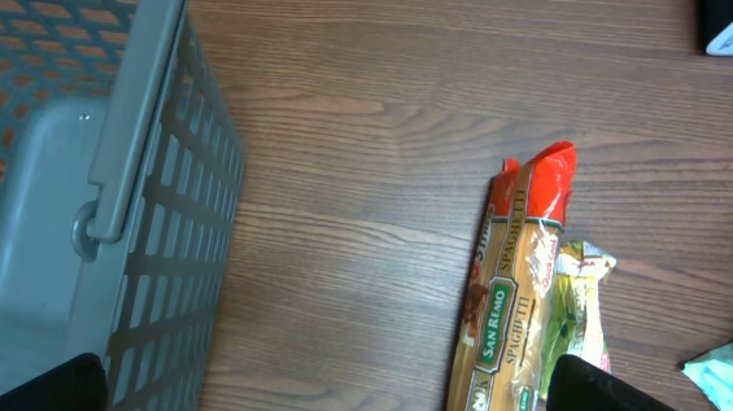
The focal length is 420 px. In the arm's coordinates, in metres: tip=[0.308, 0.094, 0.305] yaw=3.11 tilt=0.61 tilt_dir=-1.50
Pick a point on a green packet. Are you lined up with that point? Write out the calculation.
Green packet: at (584, 265)
Where the gripper would land if lowered straight down: (342, 313)
Error right in the picture ≈ 0.200 m
Error up in the picture ≈ 0.042 m
Picture right, in the arm's axes = (cos(yaw), sin(yaw)) = (cos(3.11), sin(3.11)) = (-1.000, 0.032)
Picture up, in the arm's axes = (-sin(yaw), cos(yaw)) = (-0.032, -1.000)
Move = error right × picture right + error up × picture up = 0.200 × (-1.000, 0.032) + 0.042 × (-0.032, -1.000) = (-0.201, -0.036) m
Target = tip + move = (0.308, 0.094) + (-0.201, -0.036) = (0.107, 0.058) m
Distance to move = √((-0.201)² + (-0.036)²) = 0.204 m
Lined up (within 0.02 m)? 0.204 ≥ 0.02, so no
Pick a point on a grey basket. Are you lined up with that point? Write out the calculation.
Grey basket: at (74, 161)
Where the gripper would land if lowered straight down: (342, 313)
Error right in the picture ≈ -0.283 m
Error up in the picture ≈ 0.155 m
Picture right, in the arm's axes = (cos(yaw), sin(yaw)) = (cos(3.11), sin(3.11)) = (-1.000, 0.032)
Picture up, in the arm's axes = (-sin(yaw), cos(yaw)) = (-0.032, -1.000)
Move = error right × picture right + error up × picture up = -0.283 × (-1.000, 0.032) + 0.155 × (-0.032, -1.000) = (0.278, -0.164) m
Target = tip + move = (0.308, 0.094) + (0.278, -0.164) = (0.586, -0.070) m
Distance to move = √(0.278² + (-0.164)²) = 0.323 m
Lined up (within 0.02 m)? 0.323 ≥ 0.02, so no
